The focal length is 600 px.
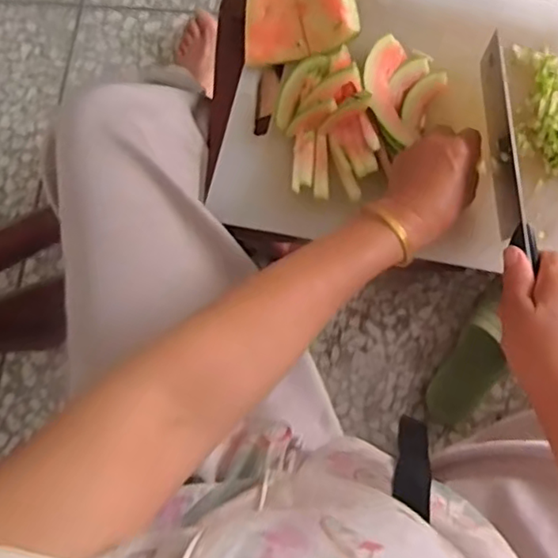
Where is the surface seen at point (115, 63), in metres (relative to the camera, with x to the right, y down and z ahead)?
(-0.286, -0.385, 1.074)

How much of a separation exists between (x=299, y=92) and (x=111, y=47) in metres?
0.655

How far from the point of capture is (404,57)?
1.815ft

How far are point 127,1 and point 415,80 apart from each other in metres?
0.728

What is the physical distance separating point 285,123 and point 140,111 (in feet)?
0.424

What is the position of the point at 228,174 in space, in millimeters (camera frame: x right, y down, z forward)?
(-46, -104, 589)

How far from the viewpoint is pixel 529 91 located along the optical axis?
1.744ft

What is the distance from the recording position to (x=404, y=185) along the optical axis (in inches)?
19.06

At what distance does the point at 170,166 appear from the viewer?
0.570m

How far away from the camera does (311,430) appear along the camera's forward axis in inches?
24.33

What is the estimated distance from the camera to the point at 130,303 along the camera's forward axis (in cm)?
57.2

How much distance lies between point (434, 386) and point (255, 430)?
47.7 centimetres

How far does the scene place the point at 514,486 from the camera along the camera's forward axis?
0.538 m

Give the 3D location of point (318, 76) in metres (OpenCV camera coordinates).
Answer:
(0.036, -0.195, 0.557)

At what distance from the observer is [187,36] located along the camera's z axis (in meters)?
1.009

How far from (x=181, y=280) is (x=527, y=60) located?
1.272 ft

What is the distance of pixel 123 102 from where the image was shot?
0.550 metres
